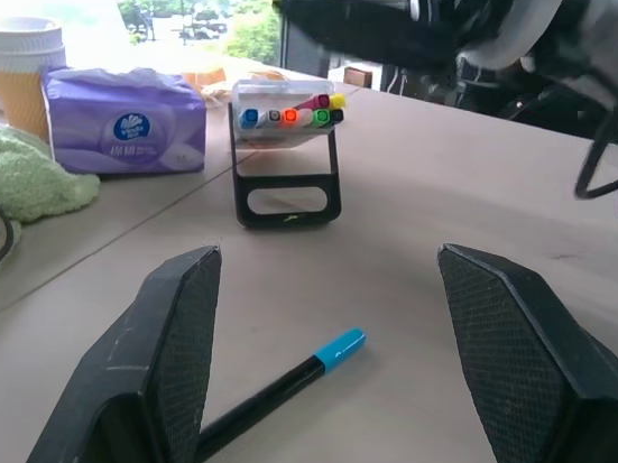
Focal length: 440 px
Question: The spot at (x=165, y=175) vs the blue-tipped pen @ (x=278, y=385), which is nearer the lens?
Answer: the blue-tipped pen @ (x=278, y=385)

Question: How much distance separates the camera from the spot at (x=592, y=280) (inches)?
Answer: roughly 12.1 in

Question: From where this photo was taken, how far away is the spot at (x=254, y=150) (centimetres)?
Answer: roughly 38.1 cm

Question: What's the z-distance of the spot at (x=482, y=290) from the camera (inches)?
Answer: roughly 3.3 in

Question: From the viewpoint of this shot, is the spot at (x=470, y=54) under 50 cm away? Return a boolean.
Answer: true

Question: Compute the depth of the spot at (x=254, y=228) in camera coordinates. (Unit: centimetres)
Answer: roughly 32.1 cm

